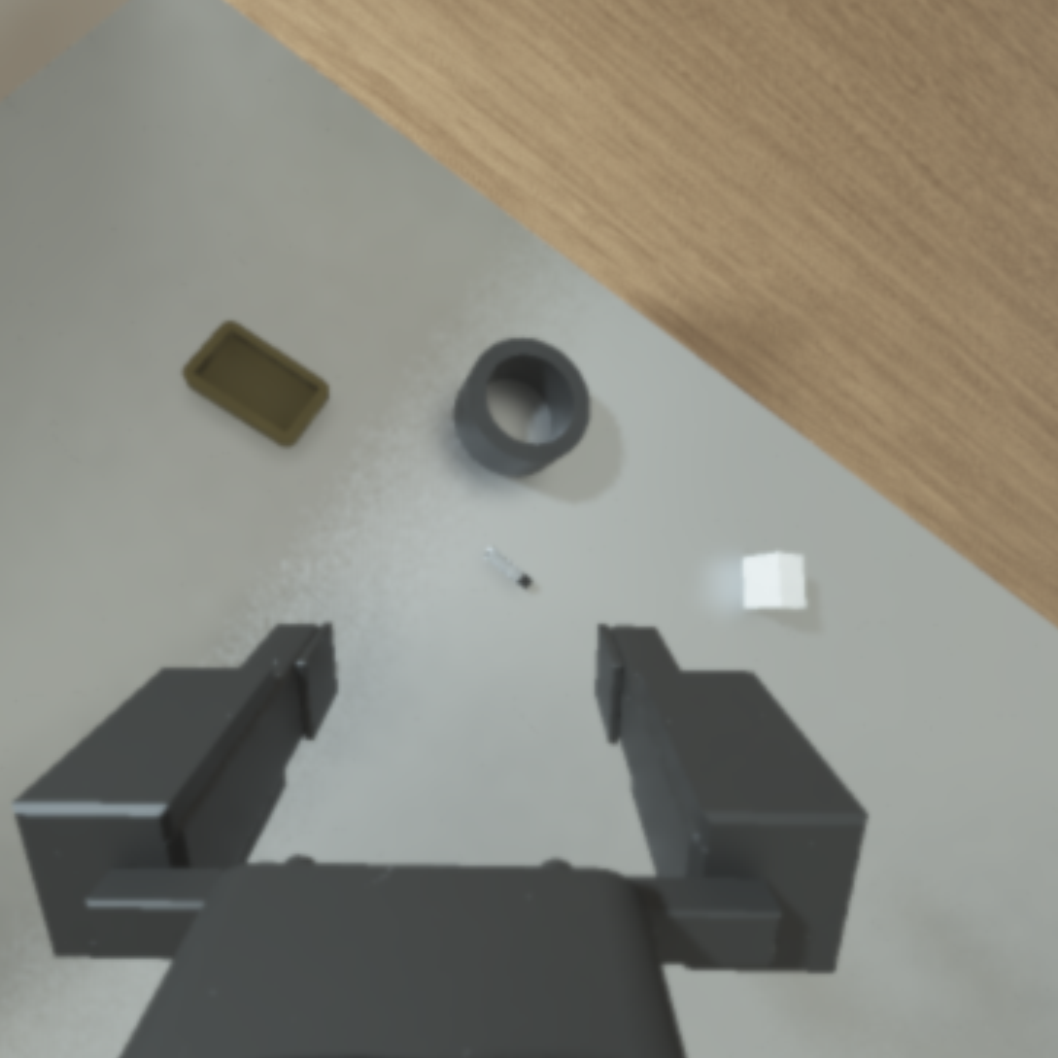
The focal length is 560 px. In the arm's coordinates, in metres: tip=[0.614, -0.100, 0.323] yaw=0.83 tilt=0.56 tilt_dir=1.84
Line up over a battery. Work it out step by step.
Battery: at (508, 566)
Where the gripper would land: (368, 636)
Error right in the image ~ 0.110 m
Error up in the image ~ 0.056 m
Image right, in the arm's axes = (cos(yaw), sin(yaw)) = (cos(0.83), sin(0.83)) = (0.675, 0.738)
Image up, in the arm's axes = (-sin(yaw), cos(yaw)) = (-0.738, 0.675)
Move = error right * image right + error up * image up = 0.110 * (0.675, 0.738) + 0.056 * (-0.738, 0.675) = (0.033, 0.119) m
Target = tip + move = (0.614, -0.100) + (0.033, 0.119) = (0.647, 0.019) m
Distance to move = sqrt(0.033**2 + 0.119**2) = 0.123 m
Lined up before the move (within 0.02 m)? 0.123 >= 0.02, so no
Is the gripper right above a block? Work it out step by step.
Block: at (773, 581)
Where the gripper would land: (368, 636)
Error right in the image ~ 0.351 m
Error up in the image ~ 0.049 m
Image right, in the arm's axes = (cos(yaw), sin(yaw)) = (cos(0.83), sin(0.83)) = (0.675, 0.738)
Image up, in the arm's axes = (-sin(yaw), cos(yaw)) = (-0.738, 0.675)
Move = error right * image right + error up * image up = 0.351 * (0.675, 0.738) + 0.049 * (-0.738, 0.675) = (0.201, 0.292) m
Target = tip + move = (0.614, -0.100) + (0.201, 0.292) = (0.815, 0.192) m
Distance to move = sqrt(0.201**2 + 0.292**2) = 0.354 m
Lined up (within 0.02 m)? 0.354 >= 0.02, so no
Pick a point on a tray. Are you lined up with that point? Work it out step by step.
Tray: at (257, 383)
Where the gripper would land: (368, 636)
Error right in the image ~ -0.093 m
Error up in the image ~ 0.192 m
Image right, in the arm's axes = (cos(yaw), sin(yaw)) = (cos(0.83), sin(0.83)) = (0.675, 0.738)
Image up, in the arm's axes = (-sin(yaw), cos(yaw)) = (-0.738, 0.675)
Move = error right * image right + error up * image up = -0.093 * (0.675, 0.738) + 0.192 * (-0.738, 0.675) = (-0.204, 0.061) m
Target = tip + move = (0.614, -0.100) + (-0.204, 0.061) = (0.410, -0.039) m
Distance to move = sqrt((-0.204)**2 + 0.061**2) = 0.213 m
Lined up (within 0.02 m)? 0.213 >= 0.02, so no
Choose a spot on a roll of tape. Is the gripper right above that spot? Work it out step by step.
Roll of tape: at (546, 383)
Where the gripper would land: (368, 636)
Error right in the image ~ 0.141 m
Error up in the image ~ 0.217 m
Image right, in the arm's axes = (cos(yaw), sin(yaw)) = (cos(0.83), sin(0.83)) = (0.675, 0.738)
Image up, in the arm's axes = (-sin(yaw), cos(yaw)) = (-0.738, 0.675)
Move = error right * image right + error up * image up = 0.141 * (0.675, 0.738) + 0.217 * (-0.738, 0.675) = (-0.065, 0.251) m
Target = tip + move = (0.614, -0.100) + (-0.065, 0.251) = (0.549, 0.151) m
Distance to move = sqrt((-0.065)**2 + 0.251**2) = 0.259 m
Lined up (within 0.02 m)? 0.259 >= 0.02, so no
